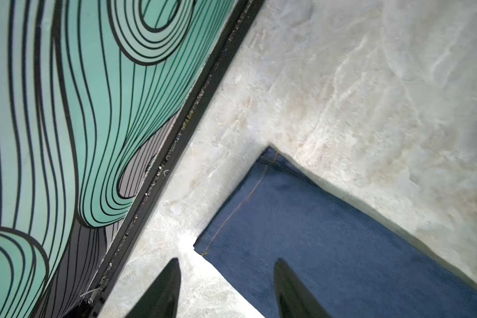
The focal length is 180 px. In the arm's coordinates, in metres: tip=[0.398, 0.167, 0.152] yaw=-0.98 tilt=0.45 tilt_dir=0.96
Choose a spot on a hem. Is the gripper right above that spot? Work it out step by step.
Hem: pixel (232, 204)
Where the gripper would land: (243, 200)
Offset right in the image ≈ -0.015 m
Offset up in the image ≈ -0.004 m
Image right, in the arm's axes = (cos(yaw), sin(yaw)) = (cos(-0.98), sin(-0.98)) = (0.557, -0.830)
Image up, in the arm's axes = (-sin(yaw), cos(yaw)) = (0.830, 0.557)
Move = offset right * image right + offset up * image up = -0.015 * (0.557, -0.830) + (-0.004) * (0.830, 0.557) = (-0.012, 0.010) m
New position = tip + move = (0.398, 0.167) + (-0.012, 0.010) = (0.386, 0.177) m
Length of the move = sqrt((-0.012)^2 + 0.010^2) = 0.016 m
Lined up (within 0.02 m)? 0.016 < 0.02, so yes
